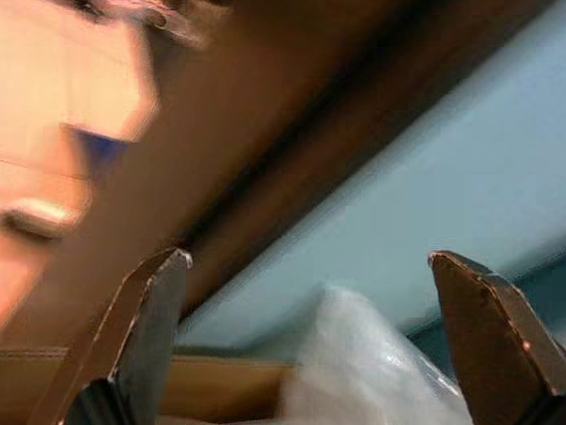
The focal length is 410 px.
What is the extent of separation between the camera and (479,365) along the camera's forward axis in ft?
0.271

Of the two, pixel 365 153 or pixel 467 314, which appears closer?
pixel 467 314

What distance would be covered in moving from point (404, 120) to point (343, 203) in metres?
0.063

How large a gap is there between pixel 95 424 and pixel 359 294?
31.4 cm

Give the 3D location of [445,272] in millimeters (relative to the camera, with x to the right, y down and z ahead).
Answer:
(41, 15, 103)

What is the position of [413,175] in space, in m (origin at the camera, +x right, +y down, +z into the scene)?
(0.079, -0.022, 0.245)

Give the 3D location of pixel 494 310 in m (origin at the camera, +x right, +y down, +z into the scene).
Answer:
(0.042, 0.019, 0.079)

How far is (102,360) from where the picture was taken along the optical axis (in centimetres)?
6.8

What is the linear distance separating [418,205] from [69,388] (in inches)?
9.64

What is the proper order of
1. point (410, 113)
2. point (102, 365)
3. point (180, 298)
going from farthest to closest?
point (410, 113) → point (180, 298) → point (102, 365)

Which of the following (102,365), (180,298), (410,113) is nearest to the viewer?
(102,365)

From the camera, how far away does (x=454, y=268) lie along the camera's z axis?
0.098 metres

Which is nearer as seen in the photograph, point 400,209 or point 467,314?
point 467,314

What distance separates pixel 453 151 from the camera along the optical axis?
0.772 ft

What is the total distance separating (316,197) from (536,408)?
0.192 m

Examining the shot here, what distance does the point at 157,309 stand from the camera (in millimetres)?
85

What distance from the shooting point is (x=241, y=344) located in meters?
0.385

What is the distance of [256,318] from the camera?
351 mm

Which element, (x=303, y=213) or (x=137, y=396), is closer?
(x=137, y=396)

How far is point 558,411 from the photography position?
0.213ft

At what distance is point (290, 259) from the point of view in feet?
0.940

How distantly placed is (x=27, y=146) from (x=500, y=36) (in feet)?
3.133
